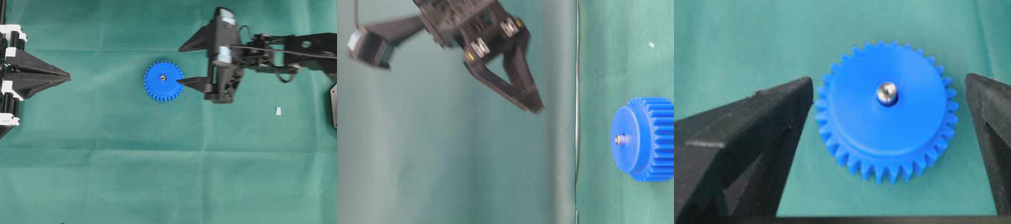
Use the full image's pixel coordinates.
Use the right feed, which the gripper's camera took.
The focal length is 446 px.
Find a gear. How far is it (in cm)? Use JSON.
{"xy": [886, 111], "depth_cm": 27.0}
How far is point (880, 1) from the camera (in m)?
0.342
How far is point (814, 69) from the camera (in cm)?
32.0
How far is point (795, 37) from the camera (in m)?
0.329
